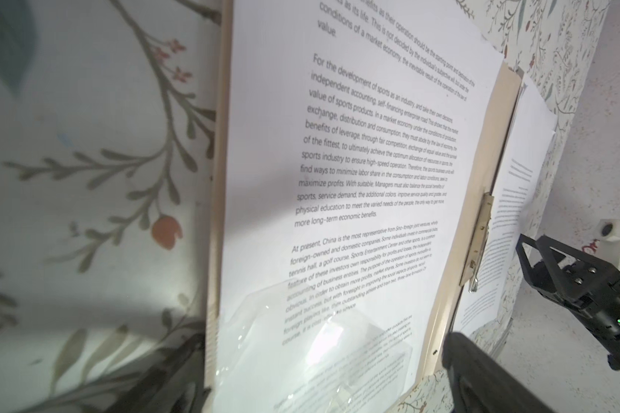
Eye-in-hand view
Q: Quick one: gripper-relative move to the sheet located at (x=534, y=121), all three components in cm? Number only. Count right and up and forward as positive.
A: [27.1, 3.4, 27.3]
